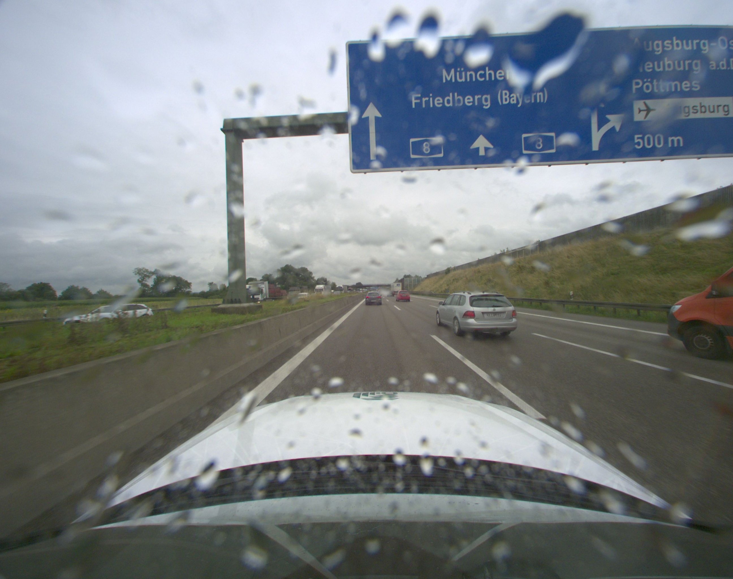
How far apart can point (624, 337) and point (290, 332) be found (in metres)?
10.1

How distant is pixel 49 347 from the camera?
3.53 meters

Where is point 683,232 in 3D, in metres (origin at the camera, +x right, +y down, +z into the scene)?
(22.90, -3.98, 20.14)

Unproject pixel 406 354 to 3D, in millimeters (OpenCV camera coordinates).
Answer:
(830, 1547, 6474)

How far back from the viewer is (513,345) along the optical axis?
7338mm

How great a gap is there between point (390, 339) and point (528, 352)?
145 inches

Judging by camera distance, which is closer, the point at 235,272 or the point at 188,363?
the point at 188,363

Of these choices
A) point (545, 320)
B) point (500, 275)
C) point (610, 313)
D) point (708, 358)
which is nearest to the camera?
point (708, 358)

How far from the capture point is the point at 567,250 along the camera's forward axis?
108 ft

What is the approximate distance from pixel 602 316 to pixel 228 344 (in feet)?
57.3

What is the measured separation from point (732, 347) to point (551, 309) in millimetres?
14943

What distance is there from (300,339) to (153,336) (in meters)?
4.59

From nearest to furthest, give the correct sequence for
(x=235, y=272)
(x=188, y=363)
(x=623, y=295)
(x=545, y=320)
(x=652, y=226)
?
(x=188, y=363)
(x=235, y=272)
(x=545, y=320)
(x=623, y=295)
(x=652, y=226)

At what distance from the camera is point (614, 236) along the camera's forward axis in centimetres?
2866

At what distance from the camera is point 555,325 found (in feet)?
36.5

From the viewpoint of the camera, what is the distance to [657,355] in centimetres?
607

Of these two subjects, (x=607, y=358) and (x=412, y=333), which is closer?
(x=607, y=358)

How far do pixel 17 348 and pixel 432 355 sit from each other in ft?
21.4

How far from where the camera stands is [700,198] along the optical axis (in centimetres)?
2110

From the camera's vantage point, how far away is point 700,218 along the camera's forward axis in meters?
21.2

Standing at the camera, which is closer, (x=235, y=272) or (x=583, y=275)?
(x=235, y=272)

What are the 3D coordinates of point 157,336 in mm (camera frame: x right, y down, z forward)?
(-3268, 731, 4177)

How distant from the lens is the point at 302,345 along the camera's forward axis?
304 inches
